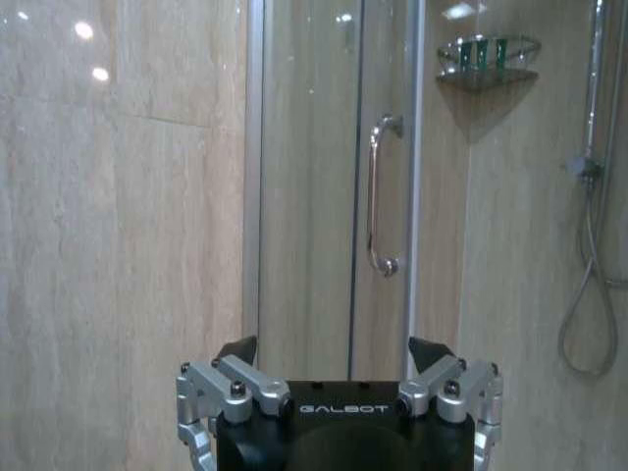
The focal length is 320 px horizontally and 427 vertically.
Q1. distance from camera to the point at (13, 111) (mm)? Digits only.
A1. 536

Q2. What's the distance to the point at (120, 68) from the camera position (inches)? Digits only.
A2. 24

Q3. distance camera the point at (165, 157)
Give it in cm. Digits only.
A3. 65

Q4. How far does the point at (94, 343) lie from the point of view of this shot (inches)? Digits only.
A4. 24

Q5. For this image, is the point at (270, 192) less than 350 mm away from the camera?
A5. no

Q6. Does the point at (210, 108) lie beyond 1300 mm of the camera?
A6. no

